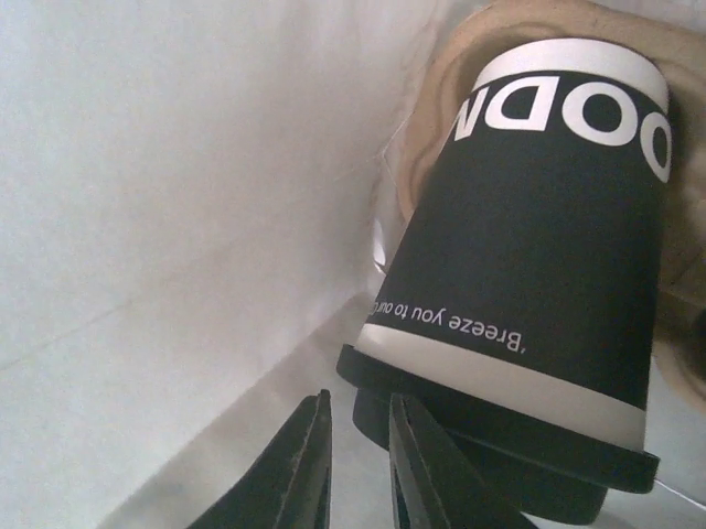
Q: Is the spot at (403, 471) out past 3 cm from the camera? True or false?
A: true
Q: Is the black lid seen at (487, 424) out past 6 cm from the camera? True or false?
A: true
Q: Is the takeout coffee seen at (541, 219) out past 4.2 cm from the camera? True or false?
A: true
